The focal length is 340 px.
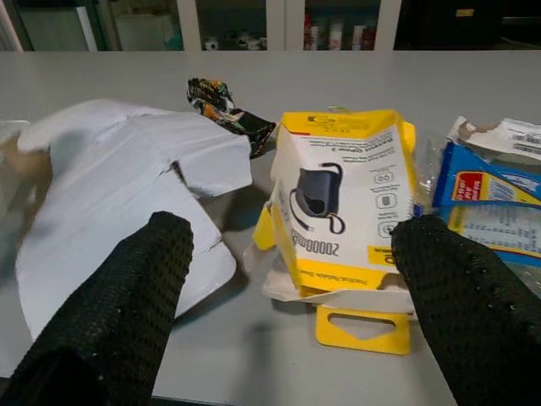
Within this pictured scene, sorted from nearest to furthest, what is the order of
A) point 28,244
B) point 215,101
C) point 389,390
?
1. point 389,390
2. point 28,244
3. point 215,101

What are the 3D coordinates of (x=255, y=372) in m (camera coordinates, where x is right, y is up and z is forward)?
(-0.006, -0.076, 0.151)

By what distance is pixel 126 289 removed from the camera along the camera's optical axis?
6.4 cm

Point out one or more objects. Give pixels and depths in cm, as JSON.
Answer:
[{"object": "yellow package", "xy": [338, 187], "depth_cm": 23.8}]

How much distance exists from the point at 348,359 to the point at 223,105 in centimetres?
27.0

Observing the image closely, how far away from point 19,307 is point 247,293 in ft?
0.40

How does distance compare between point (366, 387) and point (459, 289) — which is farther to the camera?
point (366, 387)

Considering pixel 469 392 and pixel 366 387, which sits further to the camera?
pixel 366 387

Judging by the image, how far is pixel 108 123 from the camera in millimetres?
268

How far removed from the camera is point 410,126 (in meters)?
0.29

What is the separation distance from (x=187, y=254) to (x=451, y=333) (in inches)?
2.73

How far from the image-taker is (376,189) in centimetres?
22.4

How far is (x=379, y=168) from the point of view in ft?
0.79

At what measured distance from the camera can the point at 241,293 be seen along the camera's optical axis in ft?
0.61

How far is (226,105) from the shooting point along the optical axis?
13.76 inches

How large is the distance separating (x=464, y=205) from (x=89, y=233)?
20.4cm

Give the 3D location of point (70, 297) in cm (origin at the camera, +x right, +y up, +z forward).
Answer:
(-3.7, -1.8, 6.4)

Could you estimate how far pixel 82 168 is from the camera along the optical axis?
0.770 feet
